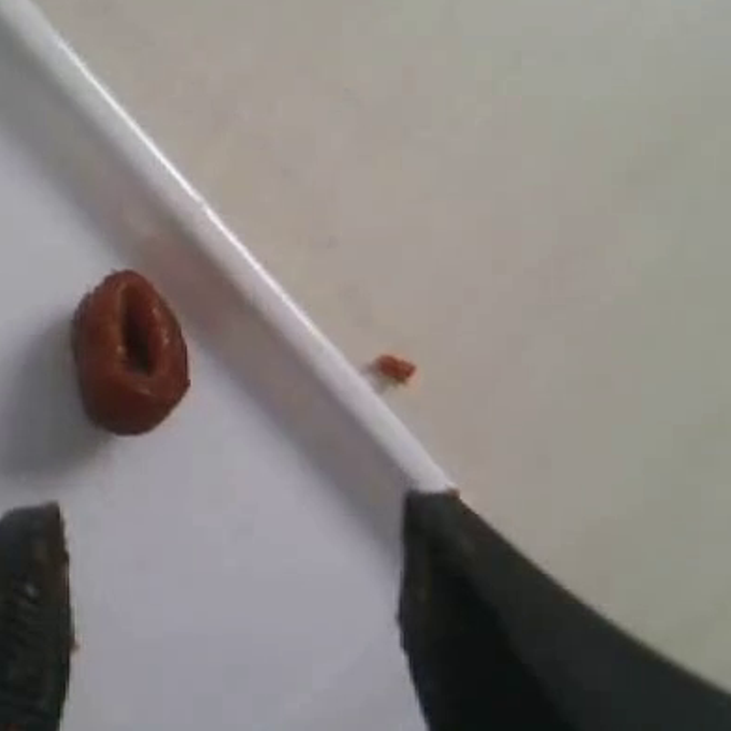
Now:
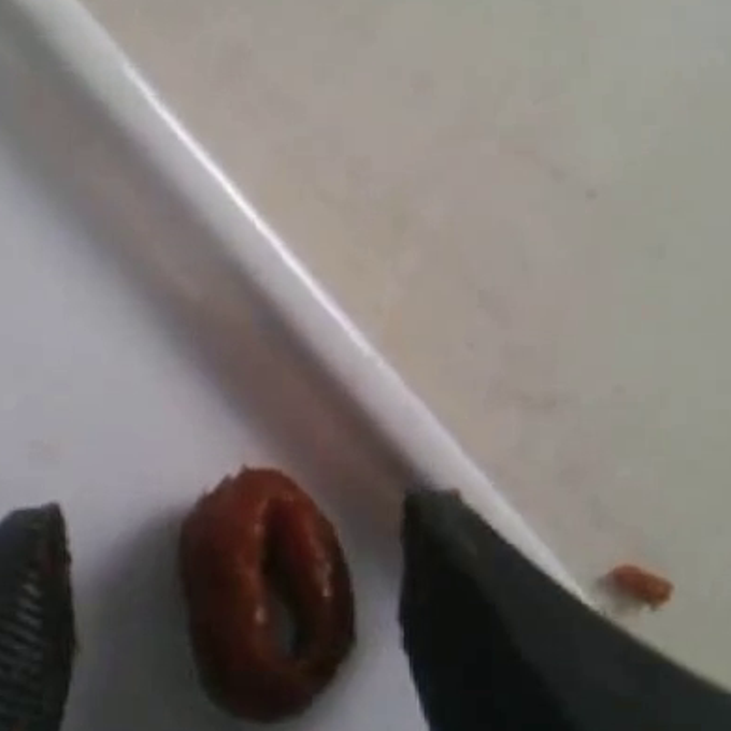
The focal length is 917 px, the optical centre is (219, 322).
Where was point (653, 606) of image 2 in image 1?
[403, 382]
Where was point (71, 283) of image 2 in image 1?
out of view
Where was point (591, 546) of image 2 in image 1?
[361, 342]
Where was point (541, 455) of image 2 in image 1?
[324, 278]
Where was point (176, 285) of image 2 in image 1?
[65, 156]
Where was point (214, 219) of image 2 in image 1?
[88, 108]
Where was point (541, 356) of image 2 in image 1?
[322, 209]
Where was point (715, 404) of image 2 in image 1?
[443, 243]
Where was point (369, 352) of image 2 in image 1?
[198, 200]
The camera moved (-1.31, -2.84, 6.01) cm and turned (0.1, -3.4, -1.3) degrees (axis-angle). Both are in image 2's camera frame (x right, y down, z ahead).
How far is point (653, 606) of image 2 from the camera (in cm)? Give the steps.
Match in image 1: (403, 382)
Lens distortion: small
Corrected for the turn = (403, 382) rotated by (-0.1, 3.4, 1.3) degrees = (459, 389)
Parallax in y = 389 − 606 = -217 px
Pixels from centre = 389 − 322 = 67 px
Depth = (focal length × move down − pixels from centre × move ahead) / parallax = (917 × (-2.84) − 67 × 6.01) / (-217) = (-2604.28 − 402.67) / (-217) = -3006.95 / (-217) = 13.9 cm
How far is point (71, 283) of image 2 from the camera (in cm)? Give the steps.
Match in image 1: out of view, so can't triangulate
Depth by eye ≈ 12.6 cm
